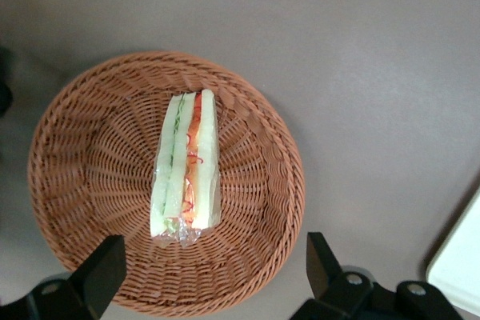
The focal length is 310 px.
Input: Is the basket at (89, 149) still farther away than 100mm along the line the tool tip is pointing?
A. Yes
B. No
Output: A.
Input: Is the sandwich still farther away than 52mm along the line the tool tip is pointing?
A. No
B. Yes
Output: B.
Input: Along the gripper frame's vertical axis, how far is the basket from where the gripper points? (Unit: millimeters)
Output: up: 6mm
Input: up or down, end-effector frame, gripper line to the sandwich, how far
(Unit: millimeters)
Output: up: 7mm
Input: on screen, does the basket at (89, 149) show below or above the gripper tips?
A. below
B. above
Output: B.
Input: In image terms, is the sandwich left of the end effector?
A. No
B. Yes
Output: B.
